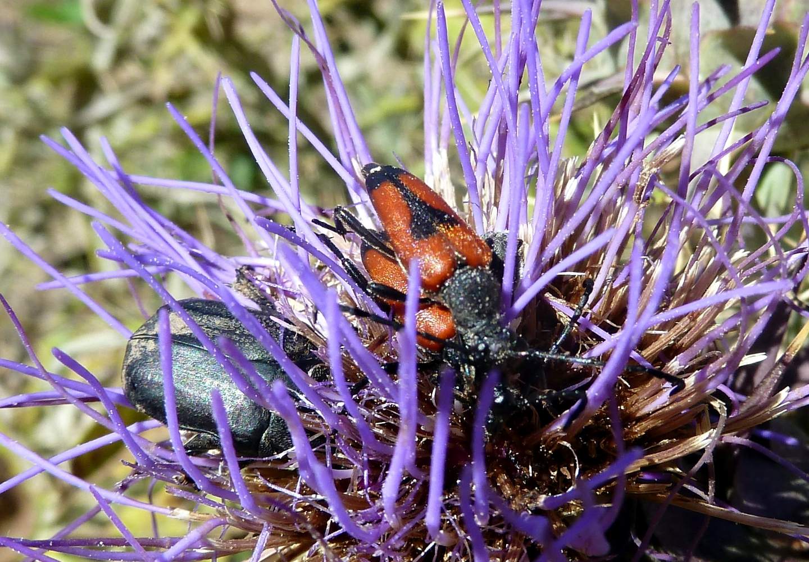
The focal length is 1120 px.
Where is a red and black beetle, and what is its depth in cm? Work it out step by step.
Pixel: (453, 286)
Opposite edges: (362, 170), (573, 416)
Span in the image = sqrt((573 - 362)**2 + (416 - 170)**2) = 324 px
Physical span ~ 1.4 cm
Depth = focal length * physical span / span in the image = 1120 * 1.4 / 324 = 4.8 cm
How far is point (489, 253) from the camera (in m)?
0.049
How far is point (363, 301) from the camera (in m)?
0.049
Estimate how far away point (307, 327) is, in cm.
4.9
